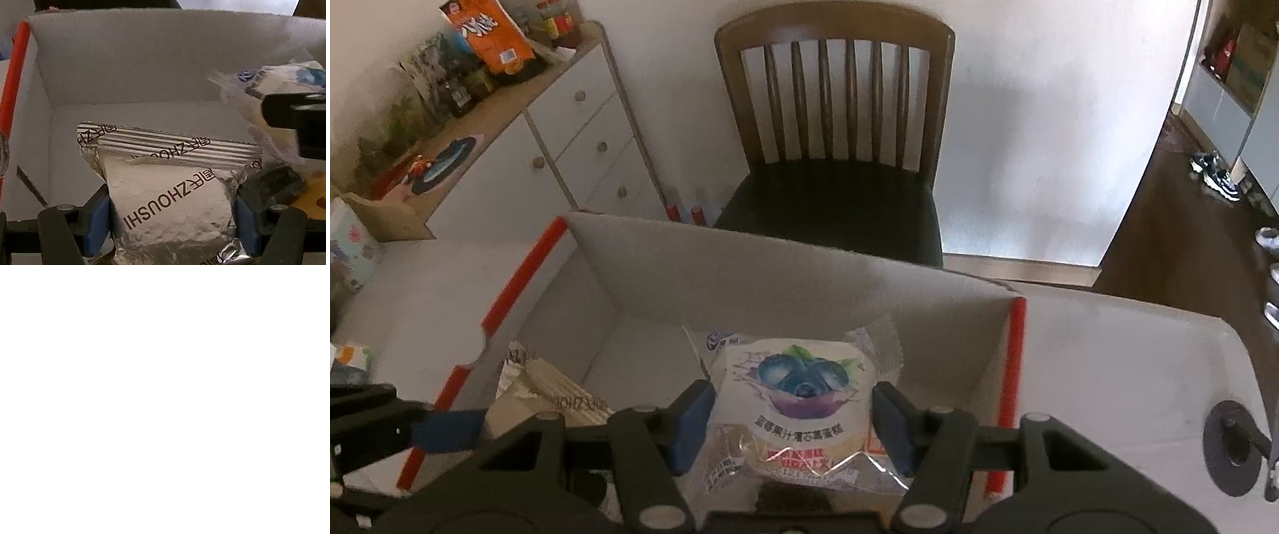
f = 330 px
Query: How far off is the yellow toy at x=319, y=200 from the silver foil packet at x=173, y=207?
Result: Roughly 15.2 centimeters.
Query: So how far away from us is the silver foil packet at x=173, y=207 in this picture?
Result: Estimated at 13.0 centimeters.
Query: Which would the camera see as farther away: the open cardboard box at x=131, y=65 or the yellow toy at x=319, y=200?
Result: That would be the open cardboard box.
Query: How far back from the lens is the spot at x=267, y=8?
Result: About 119.4 centimeters.
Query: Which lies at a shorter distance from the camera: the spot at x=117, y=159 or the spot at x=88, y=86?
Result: The spot at x=117, y=159 is nearer the lens.
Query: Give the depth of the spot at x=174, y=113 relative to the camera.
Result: 30.9 centimeters or so.
